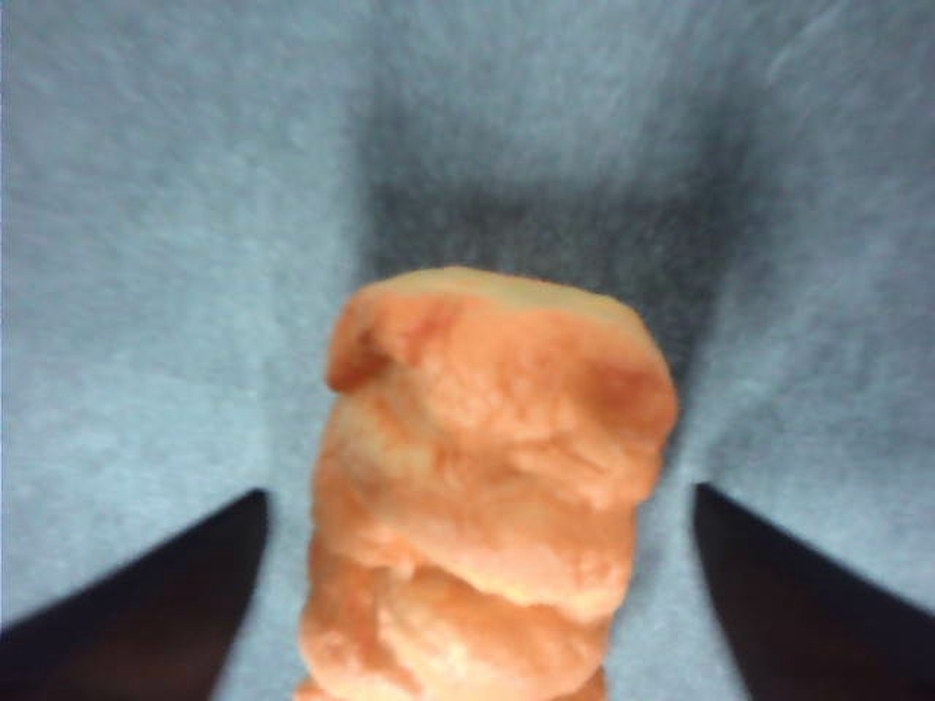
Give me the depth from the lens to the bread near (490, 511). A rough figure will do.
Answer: Roughly 9 centimeters.
